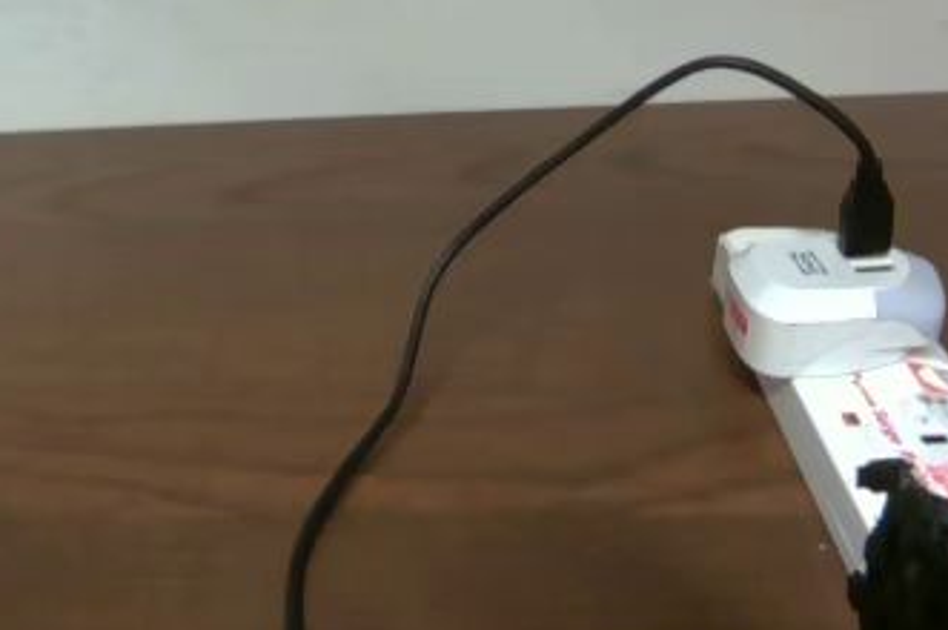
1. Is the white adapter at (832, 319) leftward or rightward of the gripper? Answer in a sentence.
Relative to the gripper, the white adapter at (832, 319) is on the right.
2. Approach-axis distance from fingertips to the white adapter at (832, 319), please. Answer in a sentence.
Ignoring sideways offset, the white adapter at (832, 319) is ahead of the fingertips along the gripper's axis by 0.21 meters.
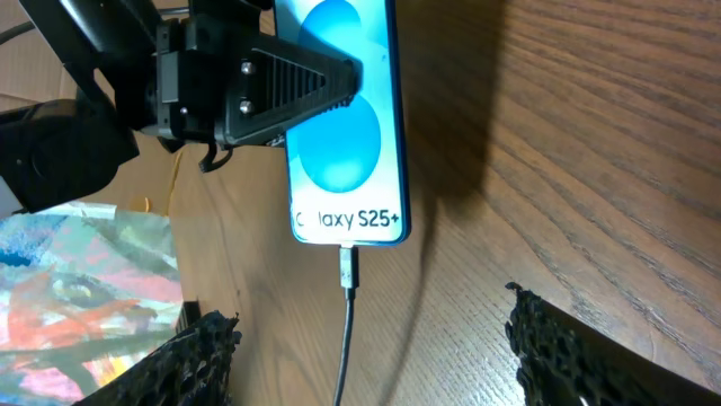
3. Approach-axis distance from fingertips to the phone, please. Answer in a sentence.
Ignoring sideways offset, the phone is ahead of the fingertips along the gripper's axis by 0.11 meters.
